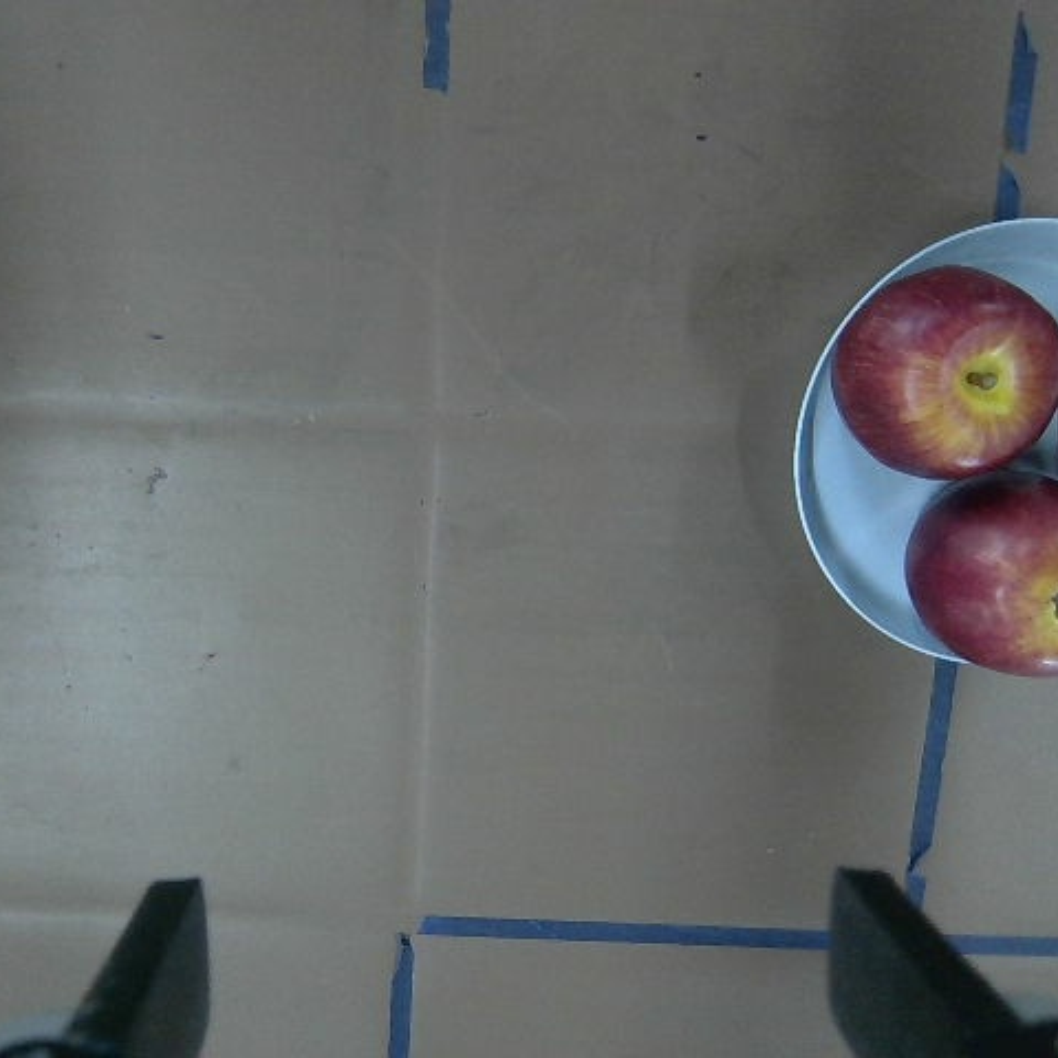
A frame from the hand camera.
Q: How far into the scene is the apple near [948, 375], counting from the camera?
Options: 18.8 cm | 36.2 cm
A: 36.2 cm
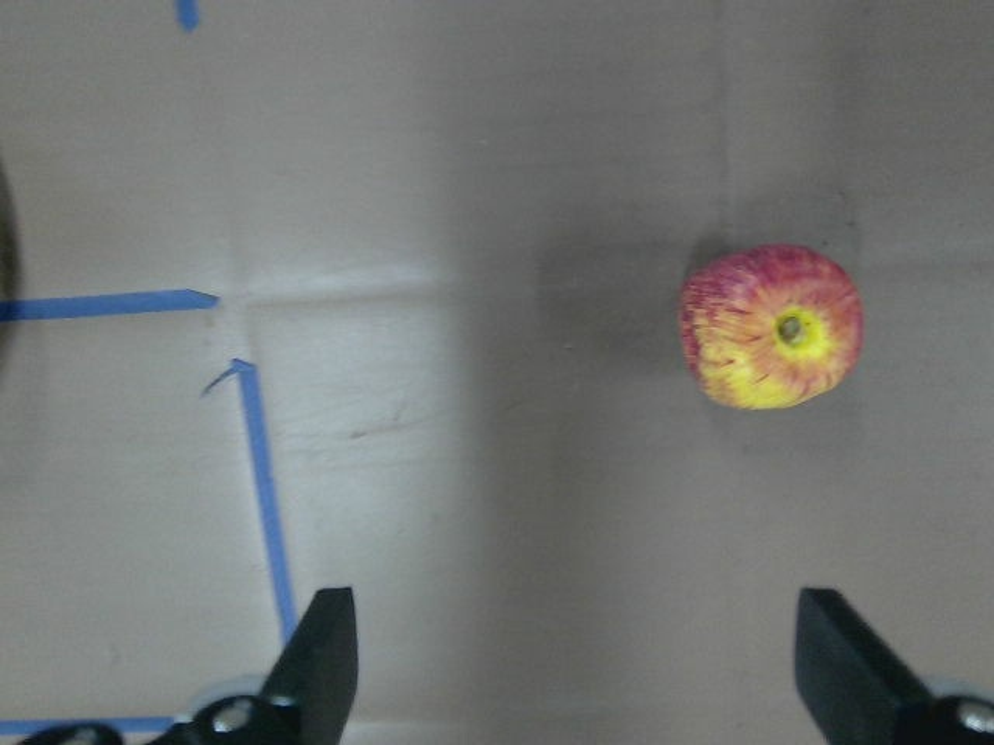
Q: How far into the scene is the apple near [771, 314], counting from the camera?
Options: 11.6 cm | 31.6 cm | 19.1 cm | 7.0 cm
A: 31.6 cm
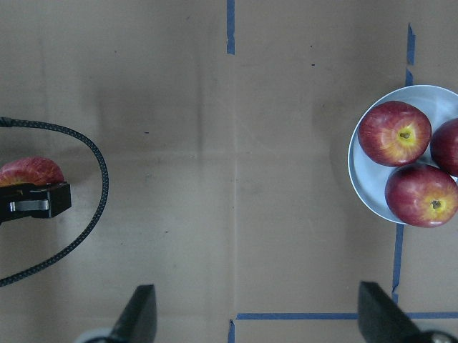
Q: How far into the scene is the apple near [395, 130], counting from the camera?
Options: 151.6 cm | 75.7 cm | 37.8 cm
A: 37.8 cm
